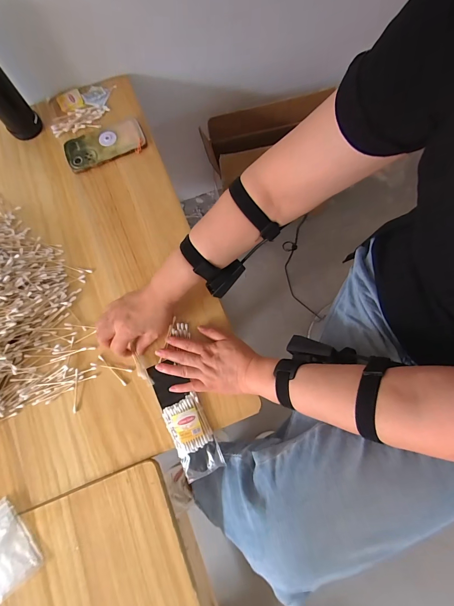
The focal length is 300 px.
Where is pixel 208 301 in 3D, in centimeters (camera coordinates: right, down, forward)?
(-3.2, -0.2, 52.1)

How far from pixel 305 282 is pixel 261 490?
2.634 ft

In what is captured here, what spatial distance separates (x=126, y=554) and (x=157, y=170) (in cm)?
65.7

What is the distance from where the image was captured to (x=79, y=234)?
57.1cm

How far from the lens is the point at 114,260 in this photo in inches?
21.78

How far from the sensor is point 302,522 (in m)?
0.33

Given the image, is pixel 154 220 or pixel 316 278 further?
pixel 316 278

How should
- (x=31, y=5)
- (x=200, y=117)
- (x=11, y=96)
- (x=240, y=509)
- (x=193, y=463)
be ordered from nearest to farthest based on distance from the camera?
(x=240, y=509) → (x=193, y=463) → (x=31, y=5) → (x=11, y=96) → (x=200, y=117)

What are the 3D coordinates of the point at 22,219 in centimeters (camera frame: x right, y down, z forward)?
(-39.8, -16.1, 57.6)

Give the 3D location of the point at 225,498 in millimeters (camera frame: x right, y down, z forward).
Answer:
(-3, 301, 457)

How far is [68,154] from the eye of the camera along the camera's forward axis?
60.6 centimetres

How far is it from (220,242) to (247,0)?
0.37 m

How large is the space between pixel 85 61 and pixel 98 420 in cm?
75.0

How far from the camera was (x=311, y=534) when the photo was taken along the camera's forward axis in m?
0.33

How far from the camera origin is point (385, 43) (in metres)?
0.24

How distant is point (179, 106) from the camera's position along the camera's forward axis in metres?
0.71

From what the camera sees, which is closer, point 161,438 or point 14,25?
point 161,438

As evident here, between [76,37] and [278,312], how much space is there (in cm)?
85.0

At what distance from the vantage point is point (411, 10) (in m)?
0.22

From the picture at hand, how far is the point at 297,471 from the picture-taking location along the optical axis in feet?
1.19

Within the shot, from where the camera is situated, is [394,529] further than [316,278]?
No

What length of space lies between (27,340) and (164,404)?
0.26 metres

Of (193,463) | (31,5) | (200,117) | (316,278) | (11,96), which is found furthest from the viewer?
(316,278)
